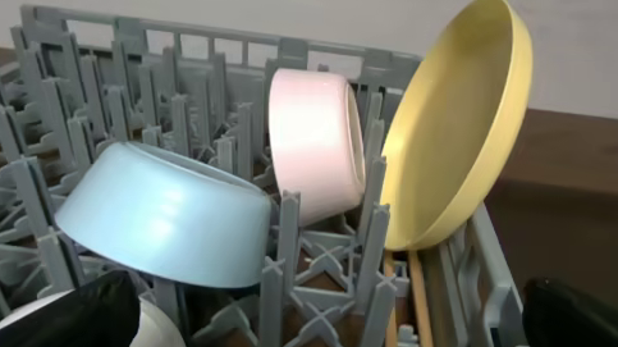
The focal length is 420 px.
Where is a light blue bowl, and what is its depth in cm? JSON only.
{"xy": [163, 213], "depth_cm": 19.3}
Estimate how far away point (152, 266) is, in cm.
18.5
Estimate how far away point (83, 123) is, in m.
0.291
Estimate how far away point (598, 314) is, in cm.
7.3
